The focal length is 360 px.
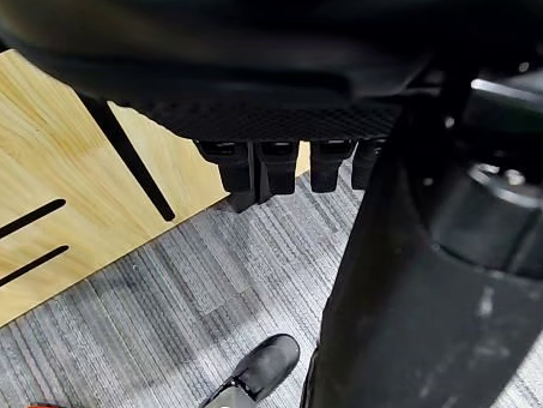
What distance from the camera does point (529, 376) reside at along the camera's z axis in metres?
0.583

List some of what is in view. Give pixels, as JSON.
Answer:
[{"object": "wooden stand", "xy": [0, 175]}]

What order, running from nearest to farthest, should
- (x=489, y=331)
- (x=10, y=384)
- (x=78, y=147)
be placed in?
(x=489, y=331), (x=78, y=147), (x=10, y=384)

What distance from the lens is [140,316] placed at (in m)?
0.623

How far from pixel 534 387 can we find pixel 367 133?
2.440ft

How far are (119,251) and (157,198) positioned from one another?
134 millimetres

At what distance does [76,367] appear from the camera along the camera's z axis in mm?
594

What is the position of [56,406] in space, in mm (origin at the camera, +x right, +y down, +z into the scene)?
(-334, 316, 574)

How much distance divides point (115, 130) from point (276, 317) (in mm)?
402

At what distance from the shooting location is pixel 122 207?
47.2cm

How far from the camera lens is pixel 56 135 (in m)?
0.324

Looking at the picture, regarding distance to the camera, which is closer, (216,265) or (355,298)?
(355,298)

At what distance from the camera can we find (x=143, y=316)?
623mm

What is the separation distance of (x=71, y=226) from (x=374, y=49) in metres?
0.466

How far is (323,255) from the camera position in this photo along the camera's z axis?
66.3cm

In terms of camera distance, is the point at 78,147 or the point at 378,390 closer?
the point at 378,390

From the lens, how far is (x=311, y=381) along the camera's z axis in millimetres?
81

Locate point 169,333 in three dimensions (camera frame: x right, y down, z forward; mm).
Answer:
(-171, 218, 613)
